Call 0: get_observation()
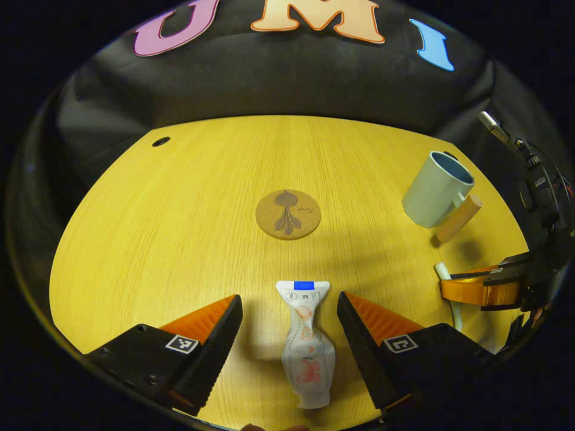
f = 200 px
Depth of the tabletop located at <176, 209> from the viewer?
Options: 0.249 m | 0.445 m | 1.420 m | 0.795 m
0.249 m
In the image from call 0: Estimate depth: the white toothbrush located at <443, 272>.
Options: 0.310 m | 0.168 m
0.168 m
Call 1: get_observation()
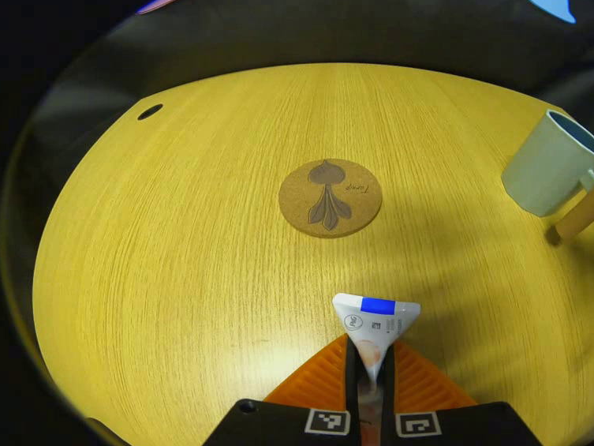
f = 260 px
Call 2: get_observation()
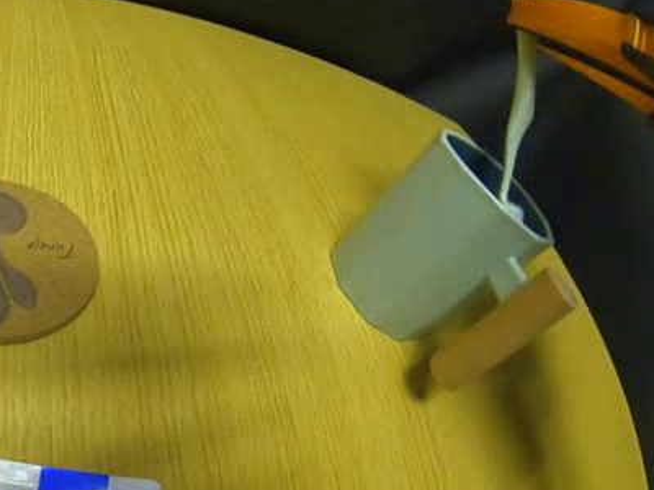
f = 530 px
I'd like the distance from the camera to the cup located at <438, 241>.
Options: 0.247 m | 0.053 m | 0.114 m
0.247 m
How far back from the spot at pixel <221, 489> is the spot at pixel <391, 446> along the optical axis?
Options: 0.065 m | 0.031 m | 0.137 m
0.065 m
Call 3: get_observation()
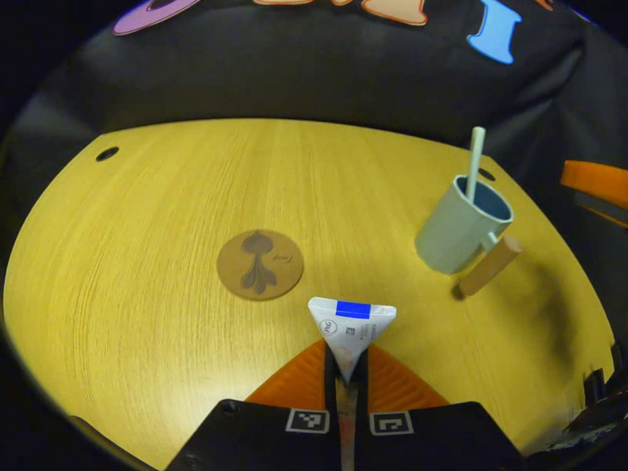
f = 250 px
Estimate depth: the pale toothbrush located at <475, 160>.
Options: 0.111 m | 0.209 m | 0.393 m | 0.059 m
0.209 m
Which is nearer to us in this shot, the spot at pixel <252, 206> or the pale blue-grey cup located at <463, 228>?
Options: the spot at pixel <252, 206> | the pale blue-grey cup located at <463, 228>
the pale blue-grey cup located at <463, 228>
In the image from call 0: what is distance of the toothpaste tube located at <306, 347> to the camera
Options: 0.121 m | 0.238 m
0.121 m
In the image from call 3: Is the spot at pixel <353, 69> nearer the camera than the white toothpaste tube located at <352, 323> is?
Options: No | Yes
No
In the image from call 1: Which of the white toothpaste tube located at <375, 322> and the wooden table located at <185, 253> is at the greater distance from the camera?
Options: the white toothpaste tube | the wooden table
the wooden table
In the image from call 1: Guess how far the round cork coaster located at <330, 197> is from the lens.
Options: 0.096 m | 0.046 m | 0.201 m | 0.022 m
0.201 m
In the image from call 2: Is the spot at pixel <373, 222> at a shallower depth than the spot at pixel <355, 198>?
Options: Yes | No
Yes
